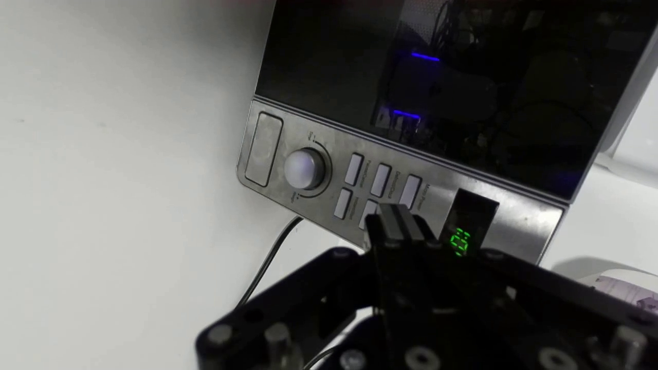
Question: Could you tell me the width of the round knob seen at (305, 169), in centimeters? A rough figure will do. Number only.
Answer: 3

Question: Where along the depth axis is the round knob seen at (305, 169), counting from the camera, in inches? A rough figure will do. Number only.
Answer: 10

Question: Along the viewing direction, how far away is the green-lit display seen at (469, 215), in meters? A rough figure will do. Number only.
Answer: 0.21

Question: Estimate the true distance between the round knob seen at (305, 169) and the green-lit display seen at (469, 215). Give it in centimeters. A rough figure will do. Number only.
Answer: 12

